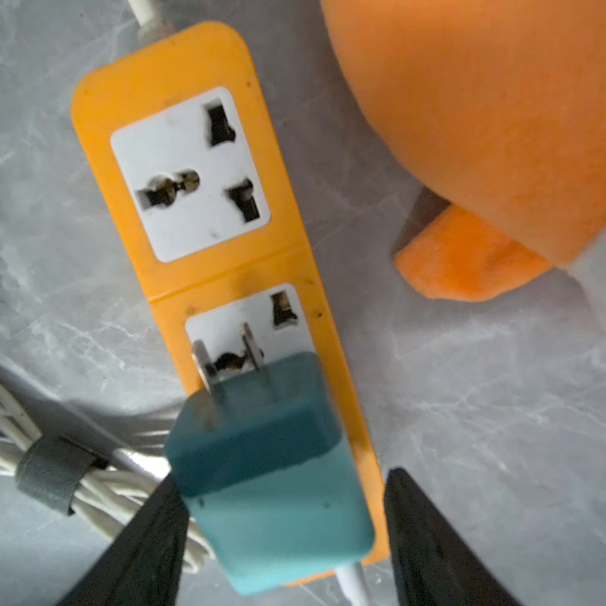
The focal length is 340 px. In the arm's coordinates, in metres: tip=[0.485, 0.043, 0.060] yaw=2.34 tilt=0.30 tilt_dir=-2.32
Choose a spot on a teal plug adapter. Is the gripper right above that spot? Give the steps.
Teal plug adapter: pixel (269, 456)
Where the gripper would land: (278, 488)
Error right in the picture ≈ -0.002 m
Error up in the picture ≈ 0.020 m
Picture right, in the arm's axes = (cos(yaw), sin(yaw)) = (cos(2.34), sin(2.34)) = (-0.696, 0.718)
Picture up, in the arm's axes = (-sin(yaw), cos(yaw)) = (-0.718, -0.696)
Move = error right × picture right + error up × picture up = -0.002 × (-0.696, 0.718) + 0.020 × (-0.718, -0.696) = (-0.013, -0.015) m
New position = tip + move = (0.485, 0.043) + (-0.013, -0.015) = (0.472, 0.028) m
Length of the move = √((-0.013)² + (-0.015)²) = 0.01985 m
Lined up (within 0.02 m)? 0.01985 < 0.02, so yes
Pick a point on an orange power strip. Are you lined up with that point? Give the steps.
Orange power strip: pixel (165, 53)
Where the gripper would land: (278, 488)
Error right in the picture ≈ -0.029 m
Error up in the picture ≈ 0.107 m
Picture right, in the arm's axes = (cos(yaw), sin(yaw)) = (cos(2.34), sin(2.34)) = (-0.696, 0.718)
Picture up, in the arm's axes = (-sin(yaw), cos(yaw)) = (-0.718, -0.696)
Move = error right × picture right + error up × picture up = -0.029 × (-0.696, 0.718) + 0.107 × (-0.718, -0.696) = (-0.057, -0.095) m
New position = tip + move = (0.485, 0.043) + (-0.057, -0.095) = (0.428, -0.052) m
Length of the move = √((-0.057)² + (-0.095)²) = 0.111 m
Lined up (within 0.02 m)? 0.111 ≥ 0.02, so no
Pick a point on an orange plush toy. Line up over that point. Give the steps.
Orange plush toy: pixel (512, 131)
Where the gripper would land: (278, 488)
Error right in the picture ≈ 0.047 m
Error up in the picture ≈ 0.085 m
Picture right, in the arm's axes = (cos(yaw), sin(yaw)) = (cos(2.34), sin(2.34)) = (-0.696, 0.718)
Picture up, in the arm's axes = (-sin(yaw), cos(yaw)) = (-0.718, -0.696)
Move = error right × picture right + error up × picture up = 0.047 × (-0.696, 0.718) + 0.085 × (-0.718, -0.696) = (-0.094, -0.025) m
New position = tip + move = (0.485, 0.043) + (-0.094, -0.025) = (0.391, 0.018) m
Length of the move = √((-0.094)² + (-0.025)²) = 0.097 m
Lined up to begin with (within 0.02 m)? 0.097 ≥ 0.02, so no
